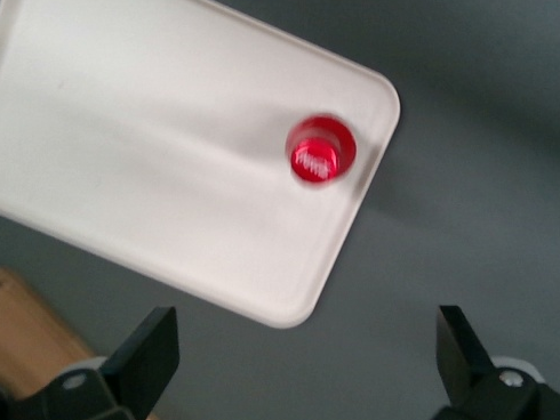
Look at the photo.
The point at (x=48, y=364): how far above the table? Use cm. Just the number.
5.5
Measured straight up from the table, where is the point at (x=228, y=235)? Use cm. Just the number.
0.0
